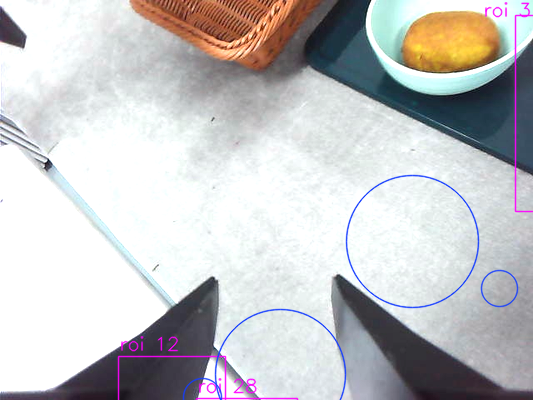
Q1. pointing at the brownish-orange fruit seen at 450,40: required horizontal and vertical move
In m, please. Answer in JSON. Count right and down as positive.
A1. {"right_m": 0.131, "down_m": -0.080}

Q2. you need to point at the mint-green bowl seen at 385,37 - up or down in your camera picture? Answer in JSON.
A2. {"estimate": "up"}

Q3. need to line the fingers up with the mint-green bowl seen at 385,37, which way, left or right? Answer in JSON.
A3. {"estimate": "right"}

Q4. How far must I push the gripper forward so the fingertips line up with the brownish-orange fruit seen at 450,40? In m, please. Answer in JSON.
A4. {"estimate_m": 0.199}

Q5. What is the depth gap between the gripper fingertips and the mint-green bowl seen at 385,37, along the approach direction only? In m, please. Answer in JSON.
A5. {"estimate_m": 0.235}

